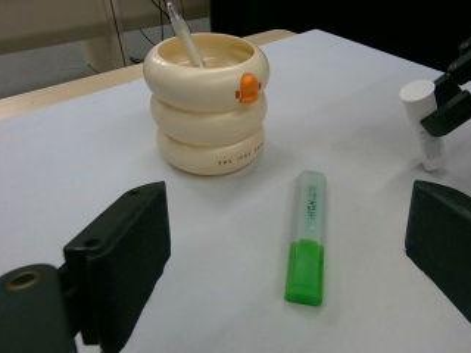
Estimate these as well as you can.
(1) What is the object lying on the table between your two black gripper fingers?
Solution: a green highlighter
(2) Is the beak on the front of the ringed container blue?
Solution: No, the beak on the container is orange.
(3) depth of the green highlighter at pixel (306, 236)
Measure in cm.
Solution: 23.2
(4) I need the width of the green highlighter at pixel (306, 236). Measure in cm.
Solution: 2.4
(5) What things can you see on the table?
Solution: a cream ringed pen holder with a pen, a green highlighter, a white cylindrical object
